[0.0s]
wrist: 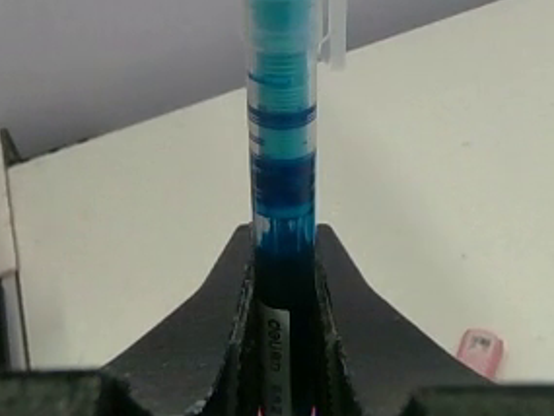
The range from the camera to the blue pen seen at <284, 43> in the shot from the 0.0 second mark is 95 mm.
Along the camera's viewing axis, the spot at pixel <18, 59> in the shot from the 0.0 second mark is 711 mm out.
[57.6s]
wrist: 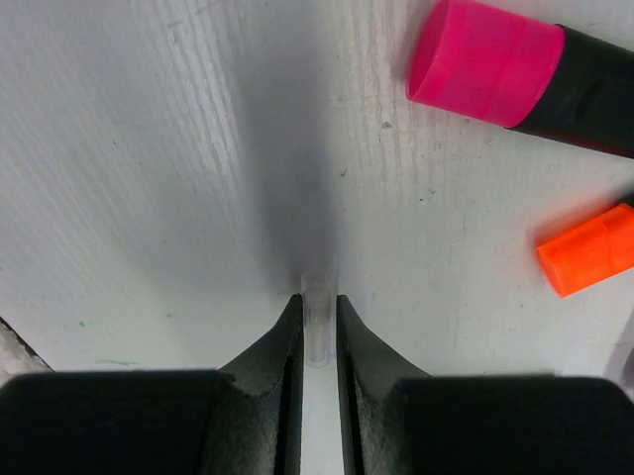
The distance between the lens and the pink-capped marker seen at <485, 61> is 94 mm.
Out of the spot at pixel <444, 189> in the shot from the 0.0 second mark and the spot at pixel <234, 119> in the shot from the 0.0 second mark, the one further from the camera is the spot at pixel <234, 119> in the shot from the 0.0 second mark.
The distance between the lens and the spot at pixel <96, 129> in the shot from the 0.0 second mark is 790 mm.
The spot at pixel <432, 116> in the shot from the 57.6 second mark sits 117 mm from the camera.
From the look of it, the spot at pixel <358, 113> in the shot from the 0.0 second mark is 706 mm from the camera.
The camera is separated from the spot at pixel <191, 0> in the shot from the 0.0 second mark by 729 mm.
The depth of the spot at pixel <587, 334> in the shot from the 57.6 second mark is 187 mm.
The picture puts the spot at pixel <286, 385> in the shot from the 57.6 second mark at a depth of 75 mm.
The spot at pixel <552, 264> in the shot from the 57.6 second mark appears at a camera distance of 140 mm.
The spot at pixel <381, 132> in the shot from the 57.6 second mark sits 119 mm from the camera.
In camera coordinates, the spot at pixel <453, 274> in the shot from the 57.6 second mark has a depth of 157 mm.
